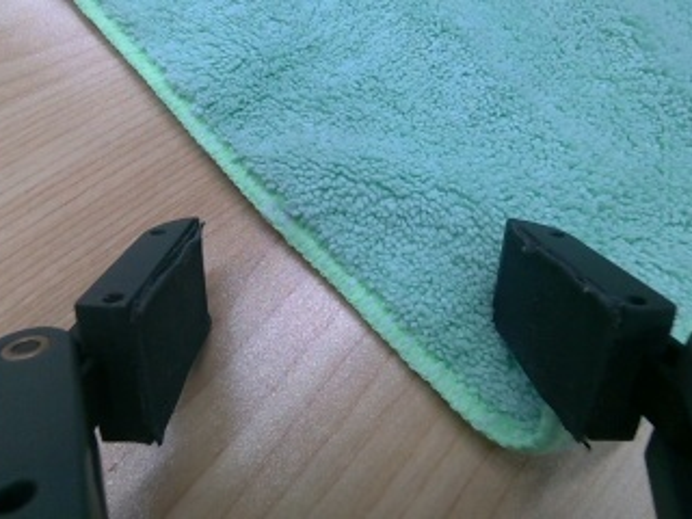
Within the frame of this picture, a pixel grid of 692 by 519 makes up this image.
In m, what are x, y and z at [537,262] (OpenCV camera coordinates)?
(0.033, 0.001, 0.082)

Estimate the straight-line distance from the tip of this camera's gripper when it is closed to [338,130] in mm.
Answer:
34

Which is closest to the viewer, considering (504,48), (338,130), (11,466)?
(11,466)

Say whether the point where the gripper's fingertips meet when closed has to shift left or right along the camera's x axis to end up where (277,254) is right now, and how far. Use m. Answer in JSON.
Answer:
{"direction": "left", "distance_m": 0.020}

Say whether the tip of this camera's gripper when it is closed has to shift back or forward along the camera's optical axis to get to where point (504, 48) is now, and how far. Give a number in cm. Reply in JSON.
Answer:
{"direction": "forward", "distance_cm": 2.6}

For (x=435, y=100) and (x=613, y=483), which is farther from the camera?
(x=435, y=100)

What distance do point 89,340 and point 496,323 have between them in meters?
0.072

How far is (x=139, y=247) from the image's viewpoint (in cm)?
7.9

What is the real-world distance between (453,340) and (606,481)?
1.65 inches

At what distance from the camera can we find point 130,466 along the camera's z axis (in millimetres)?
90

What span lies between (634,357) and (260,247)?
7.7cm

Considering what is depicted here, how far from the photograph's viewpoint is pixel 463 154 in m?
0.115

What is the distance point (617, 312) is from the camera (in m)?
0.066

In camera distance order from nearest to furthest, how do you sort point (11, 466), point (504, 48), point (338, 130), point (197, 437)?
point (11, 466), point (197, 437), point (338, 130), point (504, 48)

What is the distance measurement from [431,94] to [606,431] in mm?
89

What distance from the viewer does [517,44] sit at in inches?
5.47

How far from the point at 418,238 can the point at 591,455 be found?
0.184ft

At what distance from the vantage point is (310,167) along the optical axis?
0.107 metres

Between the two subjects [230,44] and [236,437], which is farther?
[230,44]

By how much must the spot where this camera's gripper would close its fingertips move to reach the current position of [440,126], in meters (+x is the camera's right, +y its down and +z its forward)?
(0.019, -0.036, 0.008)

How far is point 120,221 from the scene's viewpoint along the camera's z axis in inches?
4.45

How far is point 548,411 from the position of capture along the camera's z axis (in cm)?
8.8

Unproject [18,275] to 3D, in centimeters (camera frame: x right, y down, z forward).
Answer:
(-7.7, 0.4, 10.5)

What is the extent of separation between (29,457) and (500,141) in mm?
113

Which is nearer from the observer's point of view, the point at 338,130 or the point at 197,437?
the point at 197,437

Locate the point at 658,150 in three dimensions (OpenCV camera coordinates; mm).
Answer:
(78, -28, 121)

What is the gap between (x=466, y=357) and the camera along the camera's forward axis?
0.091 m
